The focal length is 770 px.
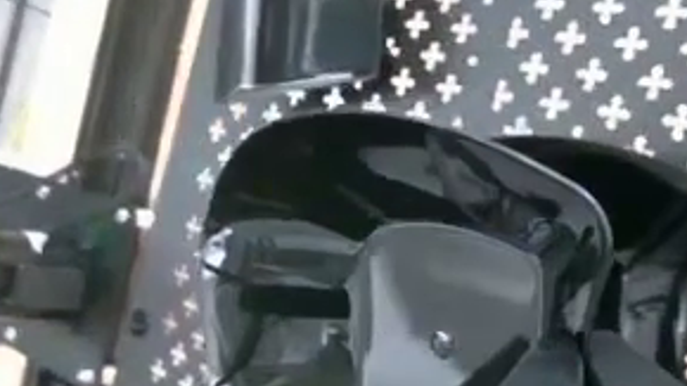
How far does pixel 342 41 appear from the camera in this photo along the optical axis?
8.91 inches

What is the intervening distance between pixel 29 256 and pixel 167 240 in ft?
1.010

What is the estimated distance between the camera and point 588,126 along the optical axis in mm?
168

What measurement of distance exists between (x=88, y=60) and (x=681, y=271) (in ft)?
1.819

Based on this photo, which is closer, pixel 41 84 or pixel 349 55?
pixel 349 55

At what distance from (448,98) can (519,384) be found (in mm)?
125

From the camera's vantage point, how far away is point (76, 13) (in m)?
0.652

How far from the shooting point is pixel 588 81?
0.169m

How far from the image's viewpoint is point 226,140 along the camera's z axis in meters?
0.258

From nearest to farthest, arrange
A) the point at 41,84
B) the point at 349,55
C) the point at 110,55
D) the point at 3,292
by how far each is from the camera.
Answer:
the point at 349,55
the point at 3,292
the point at 110,55
the point at 41,84

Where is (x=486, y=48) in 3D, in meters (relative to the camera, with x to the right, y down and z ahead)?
(0.036, -0.036, 0.191)

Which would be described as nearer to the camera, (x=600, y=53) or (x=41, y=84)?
(x=600, y=53)

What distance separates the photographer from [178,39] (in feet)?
1.848

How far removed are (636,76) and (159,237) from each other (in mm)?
172

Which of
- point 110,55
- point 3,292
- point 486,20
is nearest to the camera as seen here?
point 486,20

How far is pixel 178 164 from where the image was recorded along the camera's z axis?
273mm

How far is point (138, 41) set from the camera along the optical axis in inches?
22.96

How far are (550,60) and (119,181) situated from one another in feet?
1.397

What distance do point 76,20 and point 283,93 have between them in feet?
1.499

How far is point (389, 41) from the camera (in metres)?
0.216

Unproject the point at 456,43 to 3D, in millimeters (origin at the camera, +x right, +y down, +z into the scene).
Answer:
(29, -39, 199)

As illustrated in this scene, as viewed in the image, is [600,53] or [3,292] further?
[3,292]

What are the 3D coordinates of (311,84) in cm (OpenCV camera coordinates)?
(-0.8, -3.2, 23.3)
